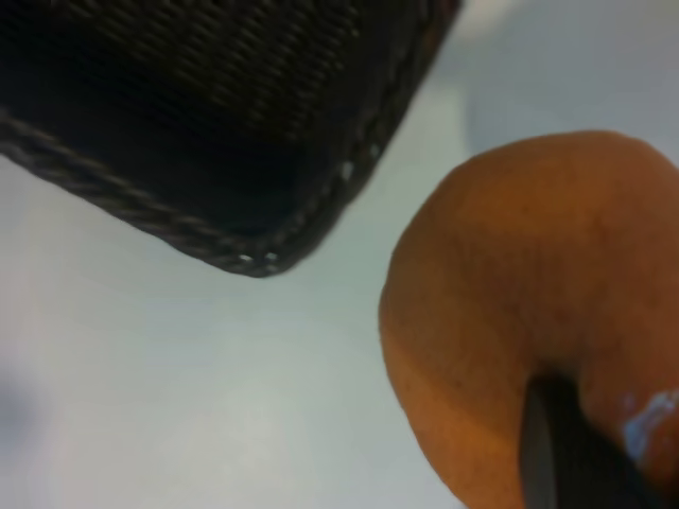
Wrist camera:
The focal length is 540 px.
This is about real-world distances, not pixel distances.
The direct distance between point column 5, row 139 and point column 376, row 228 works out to 7.3 inches.
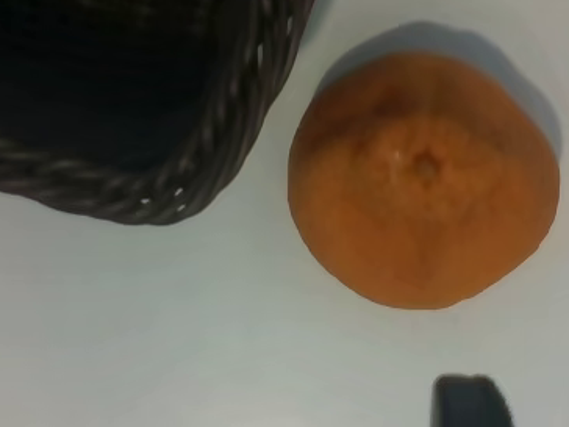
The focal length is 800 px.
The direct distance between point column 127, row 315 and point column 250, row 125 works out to 5.3 inches.
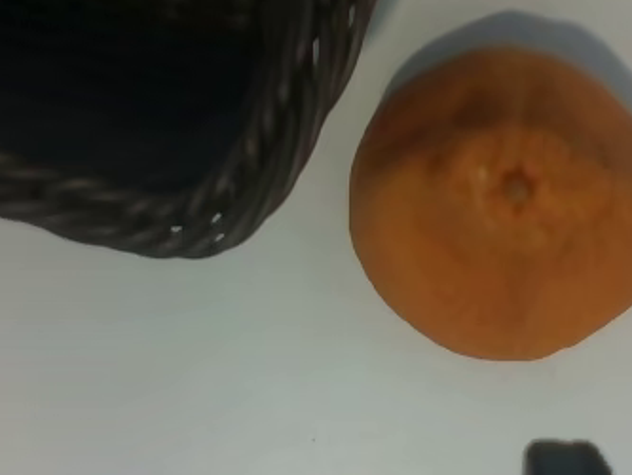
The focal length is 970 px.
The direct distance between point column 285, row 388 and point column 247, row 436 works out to 0.9 inches.
